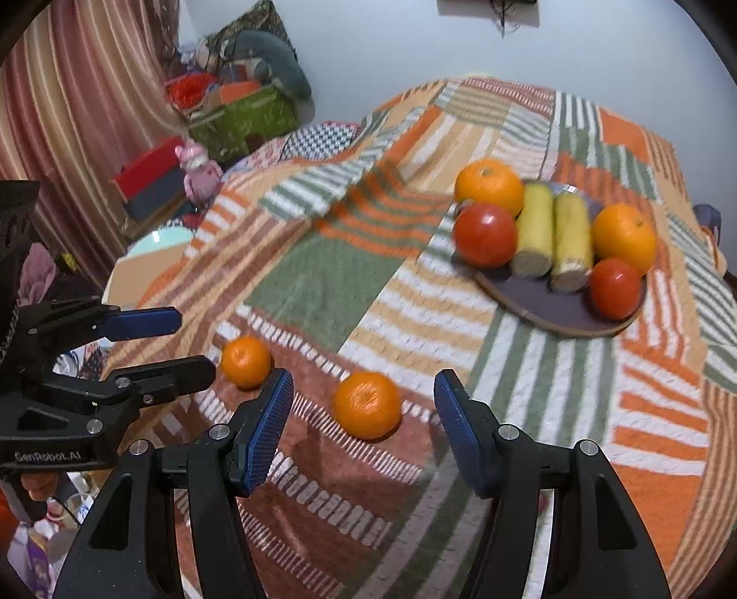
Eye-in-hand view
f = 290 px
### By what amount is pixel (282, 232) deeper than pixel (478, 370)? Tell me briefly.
3.8 in, approximately.

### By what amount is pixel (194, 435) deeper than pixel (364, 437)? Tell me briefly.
0.9 in, approximately.

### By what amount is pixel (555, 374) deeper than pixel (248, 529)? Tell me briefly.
2.0 in, approximately.

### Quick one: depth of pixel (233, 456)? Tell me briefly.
About 2.6 in.

